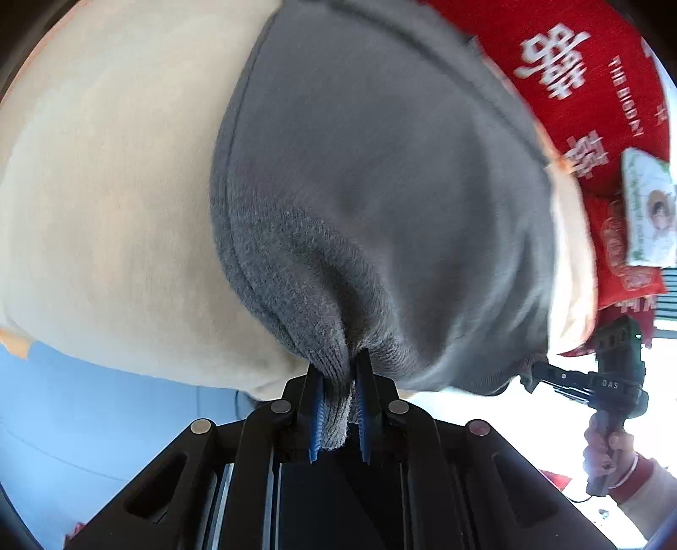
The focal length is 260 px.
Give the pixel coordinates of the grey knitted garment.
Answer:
(381, 190)

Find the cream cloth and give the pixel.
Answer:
(105,190)

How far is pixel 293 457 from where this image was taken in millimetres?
66

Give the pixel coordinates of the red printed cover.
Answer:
(592, 84)

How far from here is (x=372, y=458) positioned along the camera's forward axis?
2.56 inches

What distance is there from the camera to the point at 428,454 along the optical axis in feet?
0.18
